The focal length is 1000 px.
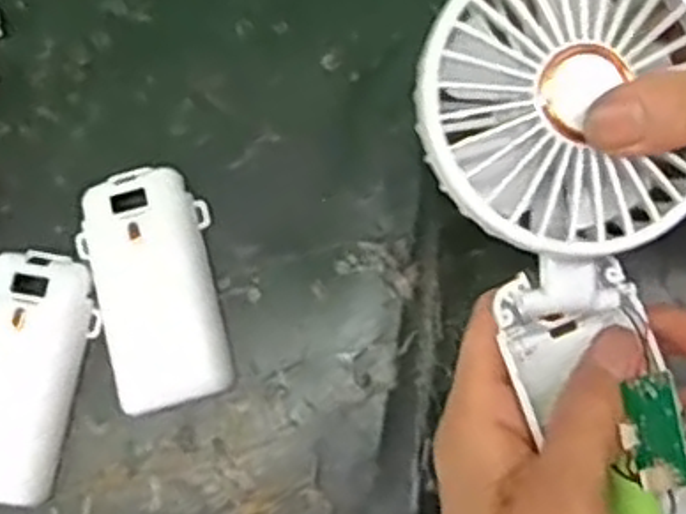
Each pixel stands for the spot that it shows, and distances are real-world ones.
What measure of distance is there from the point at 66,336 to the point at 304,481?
109 millimetres

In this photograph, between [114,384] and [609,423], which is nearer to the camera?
[609,423]

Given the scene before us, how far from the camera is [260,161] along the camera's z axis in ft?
1.373

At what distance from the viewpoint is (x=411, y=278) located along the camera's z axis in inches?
15.85

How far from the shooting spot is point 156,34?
17.04 inches

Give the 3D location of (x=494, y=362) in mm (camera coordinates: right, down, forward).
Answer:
(44, 31, 293)

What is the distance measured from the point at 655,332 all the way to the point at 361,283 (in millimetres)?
141

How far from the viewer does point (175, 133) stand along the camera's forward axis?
0.424m

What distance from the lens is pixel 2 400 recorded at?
406mm

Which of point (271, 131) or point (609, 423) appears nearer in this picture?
point (609, 423)

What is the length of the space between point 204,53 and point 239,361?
13.0 cm

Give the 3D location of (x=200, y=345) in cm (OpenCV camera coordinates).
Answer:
(-5.5, 3.4, 40.6)

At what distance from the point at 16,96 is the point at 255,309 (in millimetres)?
138

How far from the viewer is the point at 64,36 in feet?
1.436

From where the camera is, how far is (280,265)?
1.350ft

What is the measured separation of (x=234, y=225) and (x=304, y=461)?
0.098 m

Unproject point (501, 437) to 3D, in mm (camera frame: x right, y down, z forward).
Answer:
(45, 52, 288)

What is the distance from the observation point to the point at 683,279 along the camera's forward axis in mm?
394

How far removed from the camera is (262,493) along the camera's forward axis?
0.399 metres

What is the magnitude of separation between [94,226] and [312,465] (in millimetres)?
127
